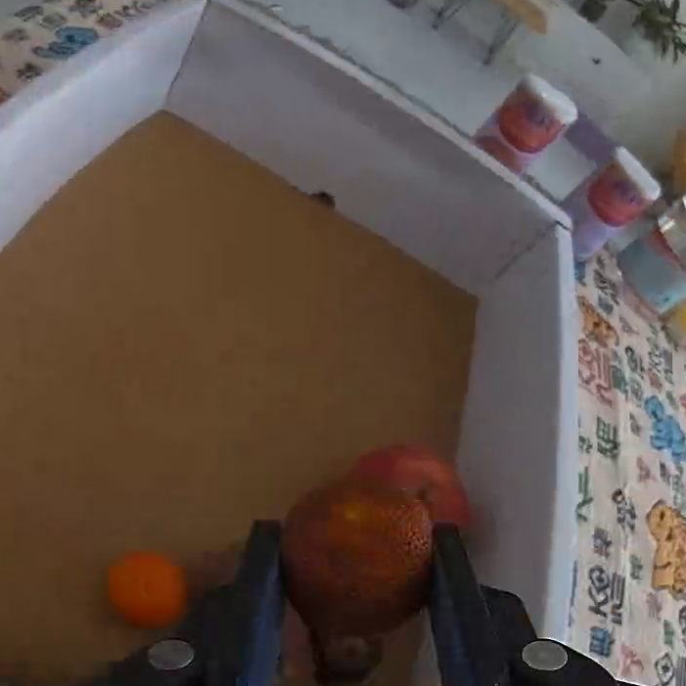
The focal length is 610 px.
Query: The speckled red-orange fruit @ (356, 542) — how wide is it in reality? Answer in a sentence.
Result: A grasp on the speckled red-orange fruit @ (356, 542) requires a jaw opening of about 2.7 centimetres.
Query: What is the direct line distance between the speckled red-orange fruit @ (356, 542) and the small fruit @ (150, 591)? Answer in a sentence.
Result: A straight line from the speckled red-orange fruit @ (356, 542) to the small fruit @ (150, 591) would be 16.1 centimetres long.
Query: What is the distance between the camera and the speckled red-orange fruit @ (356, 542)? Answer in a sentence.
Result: As far as I can tell, the speckled red-orange fruit @ (356, 542) is 10.5 centimetres from the camera.
